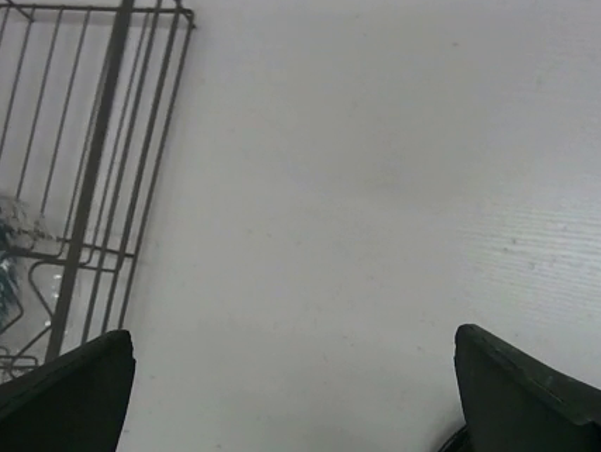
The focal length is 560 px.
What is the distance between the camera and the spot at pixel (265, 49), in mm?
About 431 millimeters
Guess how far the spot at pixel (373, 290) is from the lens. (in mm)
About 371 millimeters
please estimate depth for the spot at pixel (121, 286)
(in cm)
About 44.1 centimeters
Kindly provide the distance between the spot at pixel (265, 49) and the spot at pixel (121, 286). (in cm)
About 21.4 centimeters
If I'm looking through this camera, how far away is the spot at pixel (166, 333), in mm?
About 421 millimeters
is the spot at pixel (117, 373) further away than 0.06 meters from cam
Yes
